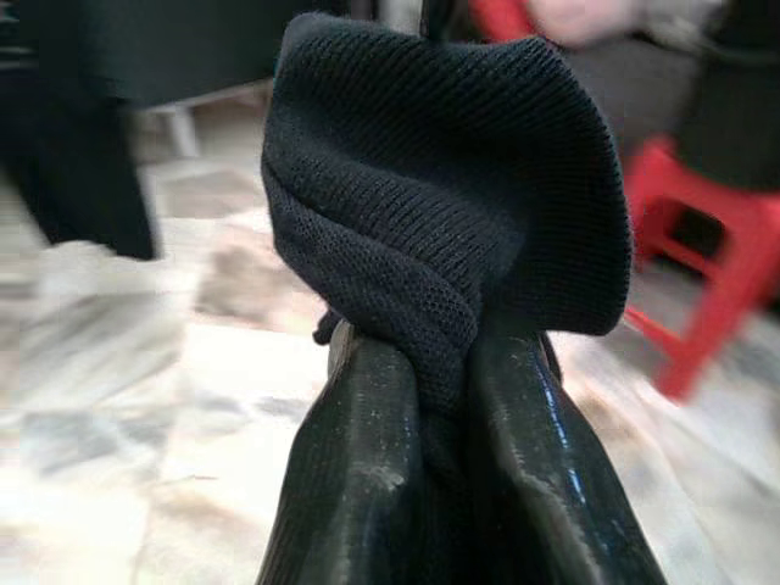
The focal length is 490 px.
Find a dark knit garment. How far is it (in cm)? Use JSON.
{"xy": [443, 177], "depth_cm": 8.2}
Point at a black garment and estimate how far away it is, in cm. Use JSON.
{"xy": [57, 161], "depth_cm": 76.9}
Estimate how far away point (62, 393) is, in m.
0.863
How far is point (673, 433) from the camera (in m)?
0.899
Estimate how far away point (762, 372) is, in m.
1.007
